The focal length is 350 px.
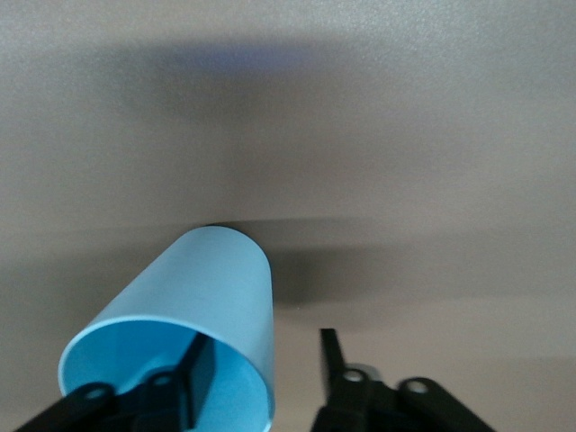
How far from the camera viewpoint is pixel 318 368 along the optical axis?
0.755 ft

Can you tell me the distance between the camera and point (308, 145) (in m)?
0.165

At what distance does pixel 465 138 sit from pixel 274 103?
8.9 centimetres

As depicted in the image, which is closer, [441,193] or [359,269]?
[441,193]

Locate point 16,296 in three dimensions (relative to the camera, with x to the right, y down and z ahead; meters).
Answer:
(-0.173, 0.050, 0.218)

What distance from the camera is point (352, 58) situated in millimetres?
148

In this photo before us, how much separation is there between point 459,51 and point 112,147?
165mm

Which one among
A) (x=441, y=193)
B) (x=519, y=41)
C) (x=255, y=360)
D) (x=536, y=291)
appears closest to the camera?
(x=255, y=360)

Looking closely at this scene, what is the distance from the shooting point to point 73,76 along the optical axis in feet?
0.517

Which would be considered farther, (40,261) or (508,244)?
(40,261)

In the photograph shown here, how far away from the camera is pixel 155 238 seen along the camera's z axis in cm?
19.3

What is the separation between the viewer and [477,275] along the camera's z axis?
7.52 inches

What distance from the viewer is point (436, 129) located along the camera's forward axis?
6.23 inches

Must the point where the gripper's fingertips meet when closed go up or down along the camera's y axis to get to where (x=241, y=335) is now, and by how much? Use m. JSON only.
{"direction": "up", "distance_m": 0.019}

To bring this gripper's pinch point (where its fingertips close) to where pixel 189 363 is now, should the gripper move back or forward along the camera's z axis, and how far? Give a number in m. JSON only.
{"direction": "back", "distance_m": 0.036}

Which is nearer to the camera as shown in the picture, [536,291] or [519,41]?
[519,41]

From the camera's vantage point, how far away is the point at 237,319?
0.126 m

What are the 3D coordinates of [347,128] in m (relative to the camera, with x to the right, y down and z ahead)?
(0.027, -0.041, 0.160)

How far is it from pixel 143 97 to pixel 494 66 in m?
0.155

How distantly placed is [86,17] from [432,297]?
21.9cm

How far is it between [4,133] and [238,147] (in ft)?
0.384

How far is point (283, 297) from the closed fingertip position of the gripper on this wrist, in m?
0.044

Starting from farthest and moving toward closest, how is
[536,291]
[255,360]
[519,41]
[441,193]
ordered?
1. [536,291]
2. [441,193]
3. [519,41]
4. [255,360]

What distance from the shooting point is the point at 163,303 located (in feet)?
0.393

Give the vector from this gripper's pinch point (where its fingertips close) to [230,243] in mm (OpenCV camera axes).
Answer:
(-19, -47, 10)

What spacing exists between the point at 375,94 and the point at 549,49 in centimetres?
7.1

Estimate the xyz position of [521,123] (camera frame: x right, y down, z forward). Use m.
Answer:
(0.104, -0.042, 0.155)
